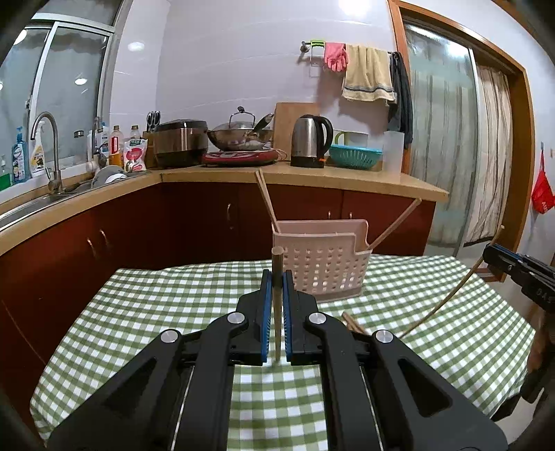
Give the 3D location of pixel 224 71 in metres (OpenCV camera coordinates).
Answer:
(-0.343, -0.982, 1.098)

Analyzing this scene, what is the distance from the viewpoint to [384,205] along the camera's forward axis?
26.11 inches

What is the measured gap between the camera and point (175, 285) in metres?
0.413

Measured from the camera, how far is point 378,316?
0.341 metres

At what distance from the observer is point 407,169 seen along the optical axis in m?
1.064

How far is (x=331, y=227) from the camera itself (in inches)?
15.68

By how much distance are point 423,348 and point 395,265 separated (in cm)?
27.9

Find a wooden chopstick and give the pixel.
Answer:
[278,264]

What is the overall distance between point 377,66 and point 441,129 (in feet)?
2.555

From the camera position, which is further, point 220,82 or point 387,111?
point 220,82

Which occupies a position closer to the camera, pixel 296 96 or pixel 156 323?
pixel 156 323

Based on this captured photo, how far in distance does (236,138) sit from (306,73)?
64.1 centimetres

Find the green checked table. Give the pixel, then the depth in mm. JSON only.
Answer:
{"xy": [139, 312], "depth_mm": 321}

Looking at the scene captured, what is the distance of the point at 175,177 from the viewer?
2.547ft

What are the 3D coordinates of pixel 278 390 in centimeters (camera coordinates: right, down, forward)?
(0.1, 21.6, 21.5)

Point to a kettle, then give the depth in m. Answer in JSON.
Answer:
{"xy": [310, 141], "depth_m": 0.837}

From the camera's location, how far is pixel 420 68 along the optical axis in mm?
1016

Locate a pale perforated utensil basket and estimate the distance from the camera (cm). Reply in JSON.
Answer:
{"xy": [321, 264], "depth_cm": 35.6}

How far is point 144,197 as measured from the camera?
717 millimetres

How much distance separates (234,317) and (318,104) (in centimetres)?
126.8

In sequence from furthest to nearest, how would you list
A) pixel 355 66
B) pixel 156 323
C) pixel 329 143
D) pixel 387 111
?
pixel 387 111 → pixel 355 66 → pixel 329 143 → pixel 156 323
